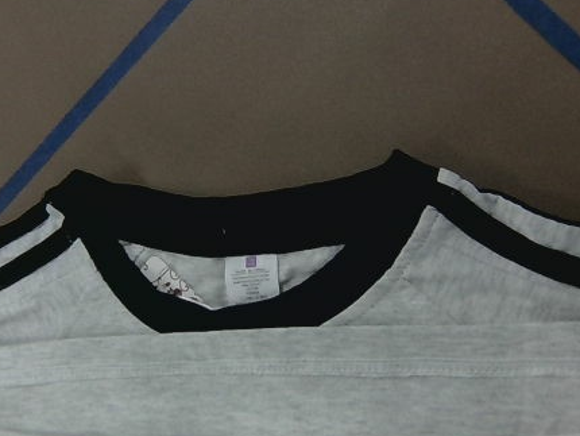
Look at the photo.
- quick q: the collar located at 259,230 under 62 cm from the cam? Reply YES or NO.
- YES
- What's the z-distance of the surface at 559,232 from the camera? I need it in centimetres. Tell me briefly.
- Maybe 25.3 cm.
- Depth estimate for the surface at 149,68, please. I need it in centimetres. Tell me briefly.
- The surface at 149,68 sits about 30.8 cm away.
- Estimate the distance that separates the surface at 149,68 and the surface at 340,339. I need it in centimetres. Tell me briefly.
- 16.1 cm
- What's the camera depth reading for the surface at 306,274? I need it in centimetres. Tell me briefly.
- Depth: 28.4 cm.
